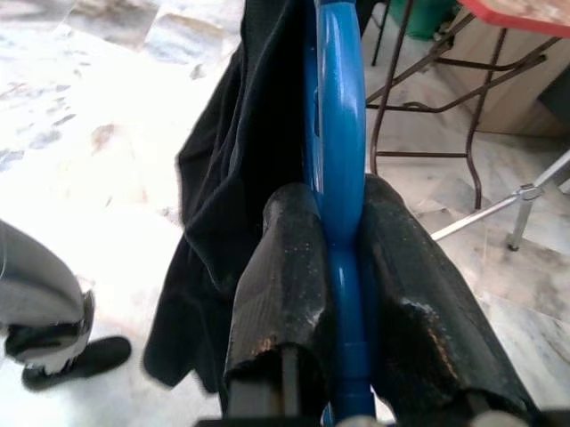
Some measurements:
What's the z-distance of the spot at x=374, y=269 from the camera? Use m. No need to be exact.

0.06 metres

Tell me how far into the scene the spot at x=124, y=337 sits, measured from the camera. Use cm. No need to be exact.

78 centimetres

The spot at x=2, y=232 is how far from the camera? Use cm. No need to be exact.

30 centimetres

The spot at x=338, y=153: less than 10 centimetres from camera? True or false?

true

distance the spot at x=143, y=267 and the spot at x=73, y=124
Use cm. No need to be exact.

57 centimetres

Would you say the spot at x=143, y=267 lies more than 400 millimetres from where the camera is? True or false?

true

